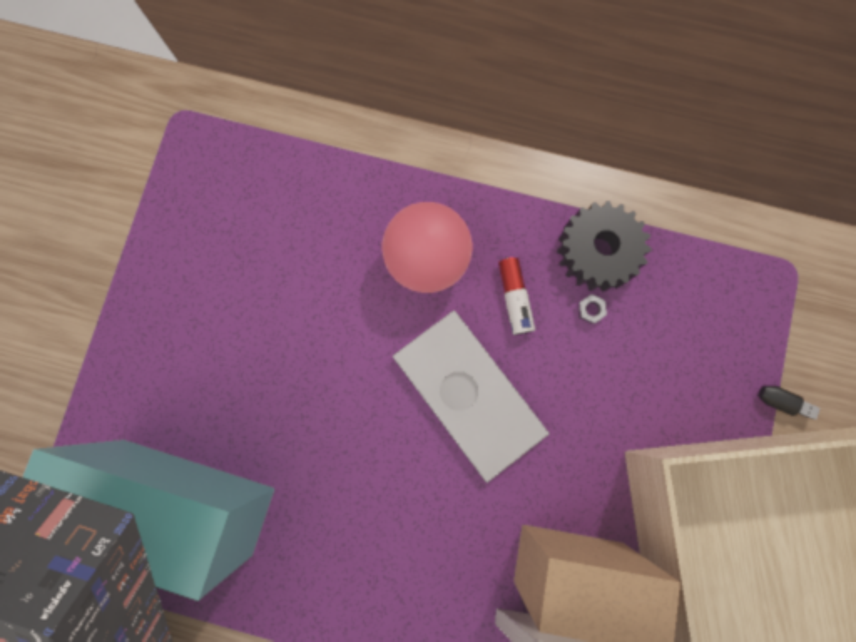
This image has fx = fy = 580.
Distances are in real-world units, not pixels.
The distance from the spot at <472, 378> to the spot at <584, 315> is 3 inches.
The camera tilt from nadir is 9 deg.
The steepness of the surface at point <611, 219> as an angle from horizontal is 0 deg.
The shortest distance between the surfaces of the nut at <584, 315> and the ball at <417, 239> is 3 inches.
